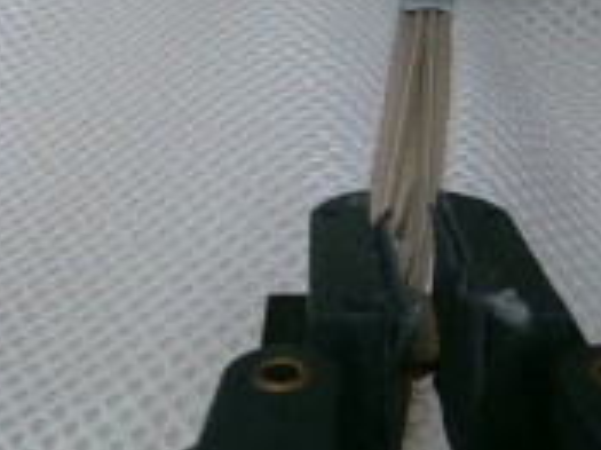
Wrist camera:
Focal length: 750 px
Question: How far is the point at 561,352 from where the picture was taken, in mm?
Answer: Estimated at 75 millimeters.

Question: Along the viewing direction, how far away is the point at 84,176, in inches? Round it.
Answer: I'd estimate 7 inches.

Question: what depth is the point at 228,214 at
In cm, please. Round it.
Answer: 17 centimeters.

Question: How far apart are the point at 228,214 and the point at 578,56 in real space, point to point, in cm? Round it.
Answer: roughly 9 centimeters

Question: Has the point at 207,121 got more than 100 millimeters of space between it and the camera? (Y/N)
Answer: Y

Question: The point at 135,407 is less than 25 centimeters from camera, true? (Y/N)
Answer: Y

